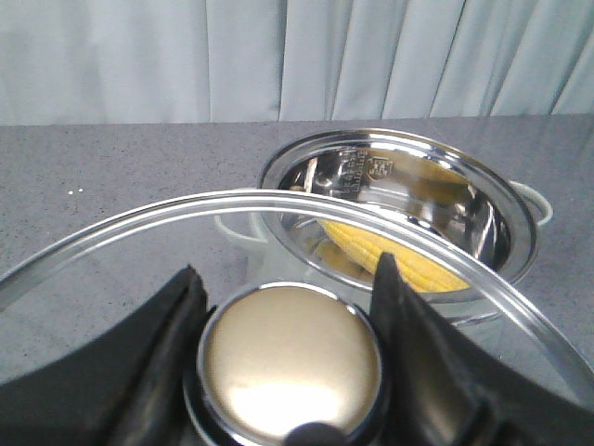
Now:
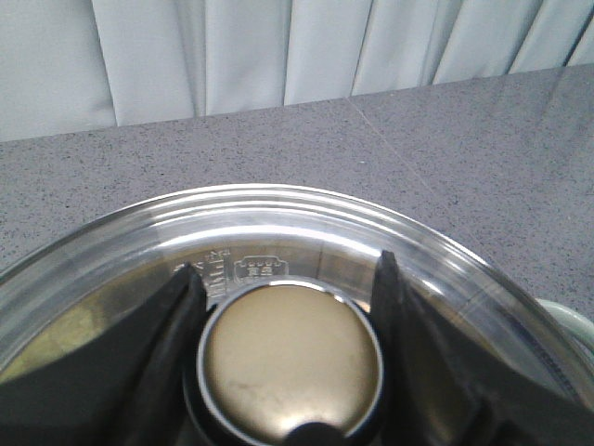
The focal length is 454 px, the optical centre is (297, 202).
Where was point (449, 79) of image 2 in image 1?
[503, 113]
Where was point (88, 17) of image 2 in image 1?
[280, 55]
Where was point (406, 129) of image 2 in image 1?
[467, 140]
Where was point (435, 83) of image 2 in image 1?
[492, 114]
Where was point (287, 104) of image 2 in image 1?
[384, 119]
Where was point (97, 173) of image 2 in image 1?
[272, 144]
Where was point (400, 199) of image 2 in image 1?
hidden
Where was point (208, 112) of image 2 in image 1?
[333, 119]
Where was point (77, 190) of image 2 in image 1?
[262, 151]
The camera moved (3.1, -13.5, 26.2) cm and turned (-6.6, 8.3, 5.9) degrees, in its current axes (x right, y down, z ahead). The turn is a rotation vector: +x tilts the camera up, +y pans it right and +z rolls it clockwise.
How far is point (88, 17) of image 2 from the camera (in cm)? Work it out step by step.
In image 1: (280, 55)
Lens distortion: small
Corrected for the turn = (280, 55) rotated by (6.6, -8.3, -5.9) degrees = (192, -3)
Shift in x = 192 - 88 = 104 px
Pixels from centre = 192 - 297 = -105 px
Depth = (focal length · move right - pixels from centre · move ahead) / shift = (454 · 3.1 - (-105) · 26.2) / 104 = (1407.4 - (-2751)) / 104 = 4158.4 / 104 = 40.0 cm
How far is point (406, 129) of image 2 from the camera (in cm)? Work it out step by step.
In image 1: (467, 140)
Lens distortion: small
Corrected for the turn = (467, 140) rotated by (6.6, -8.3, -5.9) degrees = (389, 76)
Shift in y = 76 - 129 = -53 px
Pixels from centre = 76 - 202 = -126 px
Depth = (focal length · move down - pixels from centre · move ahead) / shift = (454 · (-13.5) - (-126) · 26.2) / (-53) = (-6129 - (-3301.2)) / (-53) = -2827.8 / (-53) = 53.4 cm
